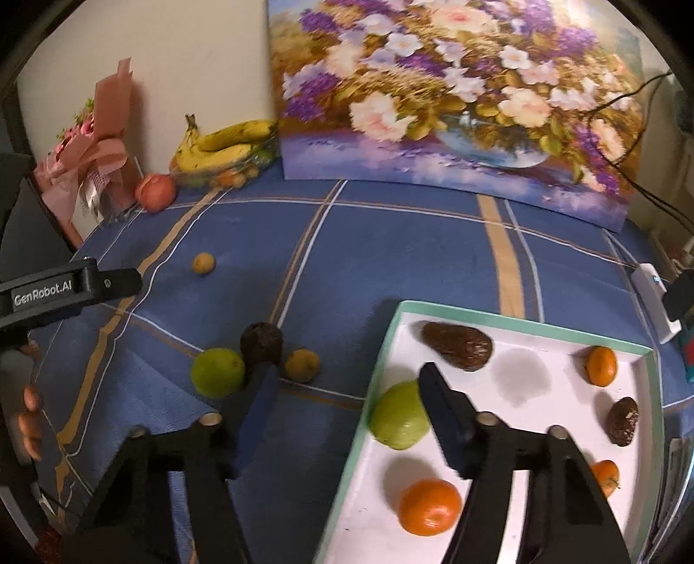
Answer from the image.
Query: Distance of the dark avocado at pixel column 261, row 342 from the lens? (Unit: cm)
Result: 18.2 cm
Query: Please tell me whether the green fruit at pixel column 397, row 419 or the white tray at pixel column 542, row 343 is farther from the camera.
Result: The white tray
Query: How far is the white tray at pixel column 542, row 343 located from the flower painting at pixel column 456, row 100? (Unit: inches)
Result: 11.8 in
